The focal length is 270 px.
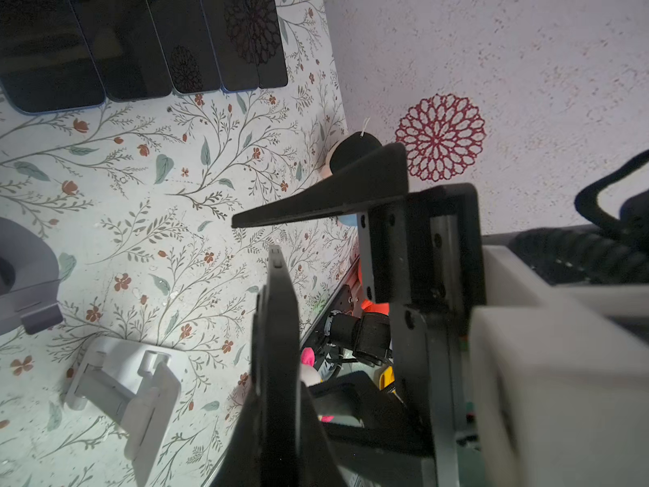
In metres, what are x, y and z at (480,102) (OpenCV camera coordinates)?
(0.289, -0.250, 0.572)

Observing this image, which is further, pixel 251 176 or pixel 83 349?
pixel 251 176

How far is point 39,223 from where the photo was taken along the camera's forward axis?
0.191 m

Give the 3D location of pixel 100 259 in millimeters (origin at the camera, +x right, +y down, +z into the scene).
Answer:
(-215, 15, 230)

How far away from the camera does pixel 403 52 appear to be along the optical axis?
1.891 ft

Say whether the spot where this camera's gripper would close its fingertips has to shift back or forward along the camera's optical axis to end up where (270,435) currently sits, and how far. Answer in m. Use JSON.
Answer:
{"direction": "back", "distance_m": 0.033}

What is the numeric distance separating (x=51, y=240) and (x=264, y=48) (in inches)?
14.19

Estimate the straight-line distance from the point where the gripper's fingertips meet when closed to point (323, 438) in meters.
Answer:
0.028

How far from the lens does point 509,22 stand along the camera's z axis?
1.649ft

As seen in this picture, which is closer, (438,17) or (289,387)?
(289,387)

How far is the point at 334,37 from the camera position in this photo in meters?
0.609

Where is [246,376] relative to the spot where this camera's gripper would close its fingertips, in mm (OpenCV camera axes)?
(-105, 139, 308)

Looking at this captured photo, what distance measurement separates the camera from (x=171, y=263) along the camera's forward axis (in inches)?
11.49

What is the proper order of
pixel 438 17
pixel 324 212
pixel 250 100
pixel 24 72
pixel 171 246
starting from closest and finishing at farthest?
pixel 324 212 → pixel 24 72 → pixel 171 246 → pixel 250 100 → pixel 438 17

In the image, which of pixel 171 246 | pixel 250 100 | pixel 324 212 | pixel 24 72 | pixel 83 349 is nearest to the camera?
pixel 324 212

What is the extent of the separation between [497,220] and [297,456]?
71.5 cm

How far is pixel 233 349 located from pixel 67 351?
0.650 ft

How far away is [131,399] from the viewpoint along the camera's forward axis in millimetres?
190

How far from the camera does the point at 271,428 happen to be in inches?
2.37

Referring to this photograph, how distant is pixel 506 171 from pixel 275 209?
0.631 m

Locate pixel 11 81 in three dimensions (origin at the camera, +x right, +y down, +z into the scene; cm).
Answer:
(-23.6, -11.5, 16.8)

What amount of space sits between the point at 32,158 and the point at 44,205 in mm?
36

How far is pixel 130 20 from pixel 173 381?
315 millimetres

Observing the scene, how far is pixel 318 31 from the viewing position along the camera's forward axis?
1.701 feet

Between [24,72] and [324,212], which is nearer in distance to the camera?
[324,212]

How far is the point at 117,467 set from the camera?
25.2cm

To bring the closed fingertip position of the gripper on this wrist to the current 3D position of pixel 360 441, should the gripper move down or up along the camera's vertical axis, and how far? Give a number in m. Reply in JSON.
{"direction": "down", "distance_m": 0.030}
